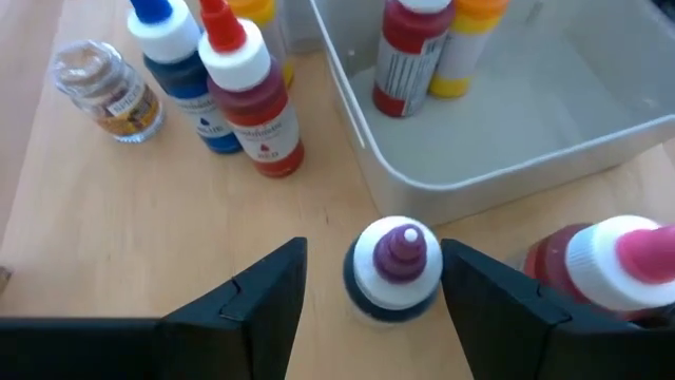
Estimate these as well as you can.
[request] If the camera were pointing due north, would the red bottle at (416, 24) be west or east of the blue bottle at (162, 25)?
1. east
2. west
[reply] 1
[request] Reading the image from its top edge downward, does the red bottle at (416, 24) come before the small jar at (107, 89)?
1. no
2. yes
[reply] 2
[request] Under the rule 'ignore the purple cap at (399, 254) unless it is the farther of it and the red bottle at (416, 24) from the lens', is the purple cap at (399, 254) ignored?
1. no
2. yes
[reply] 2
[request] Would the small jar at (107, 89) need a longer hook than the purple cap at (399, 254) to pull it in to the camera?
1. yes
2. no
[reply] 1
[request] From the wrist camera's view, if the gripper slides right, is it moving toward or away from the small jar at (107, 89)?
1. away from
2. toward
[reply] 1
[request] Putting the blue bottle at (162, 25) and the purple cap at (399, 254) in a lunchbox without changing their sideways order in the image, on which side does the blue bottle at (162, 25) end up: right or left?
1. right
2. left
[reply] 2
